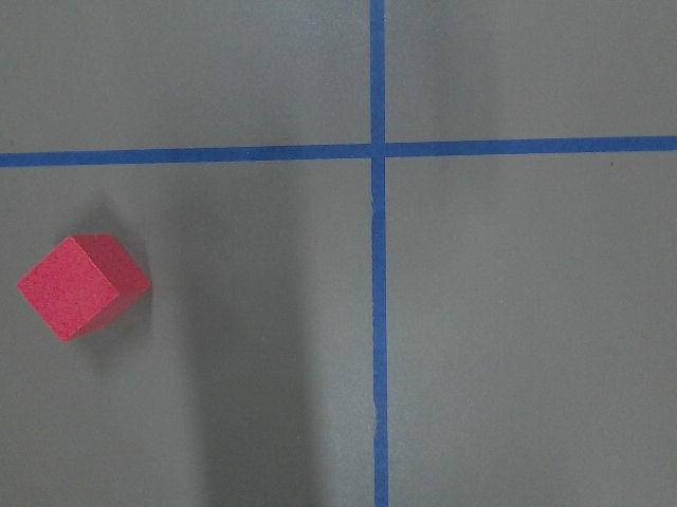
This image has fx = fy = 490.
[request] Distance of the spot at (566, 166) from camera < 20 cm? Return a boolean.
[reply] False
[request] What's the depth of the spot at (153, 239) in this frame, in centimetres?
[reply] 35.9 cm.
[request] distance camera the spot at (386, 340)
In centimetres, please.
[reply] 35.6 cm.
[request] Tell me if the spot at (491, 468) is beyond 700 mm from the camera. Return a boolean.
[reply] False
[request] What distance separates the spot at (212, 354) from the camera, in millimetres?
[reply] 363 mm.
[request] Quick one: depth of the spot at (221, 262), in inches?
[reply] 14.1 in.
